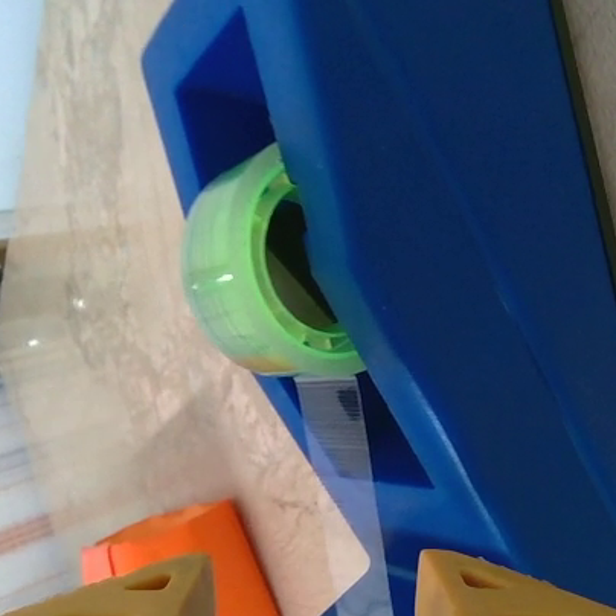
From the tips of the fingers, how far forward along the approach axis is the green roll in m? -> 0.021 m
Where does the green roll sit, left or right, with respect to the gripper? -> left
